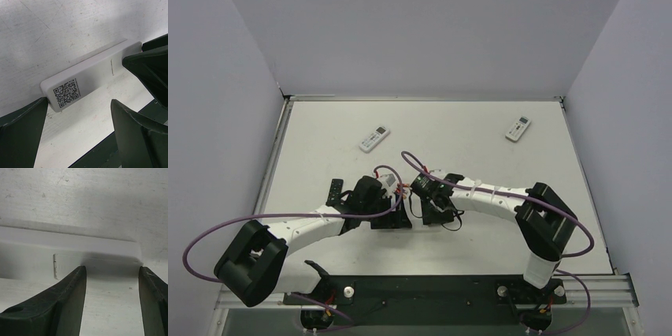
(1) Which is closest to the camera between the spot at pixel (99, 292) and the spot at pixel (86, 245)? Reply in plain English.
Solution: Comparing the spot at pixel (99, 292) and the spot at pixel (86, 245), the smaller distance from the camera belongs to the spot at pixel (86, 245).
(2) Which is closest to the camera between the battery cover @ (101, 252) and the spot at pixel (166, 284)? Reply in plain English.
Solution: Comparing the battery cover @ (101, 252) and the spot at pixel (166, 284), the smaller distance from the camera belongs to the spot at pixel (166, 284).
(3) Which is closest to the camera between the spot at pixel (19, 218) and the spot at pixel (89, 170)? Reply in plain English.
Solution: Comparing the spot at pixel (19, 218) and the spot at pixel (89, 170), the smaller distance from the camera belongs to the spot at pixel (89, 170).
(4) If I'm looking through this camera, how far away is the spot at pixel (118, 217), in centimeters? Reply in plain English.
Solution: The camera's distance to the spot at pixel (118, 217) comes out to 14.7 centimeters.
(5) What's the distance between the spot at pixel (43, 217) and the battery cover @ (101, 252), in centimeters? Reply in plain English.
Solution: distance from the spot at pixel (43, 217) to the battery cover @ (101, 252) is roughly 5.0 centimeters
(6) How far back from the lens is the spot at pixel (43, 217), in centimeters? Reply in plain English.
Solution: In this image, the depth of the spot at pixel (43, 217) is roughly 15.7 centimeters.
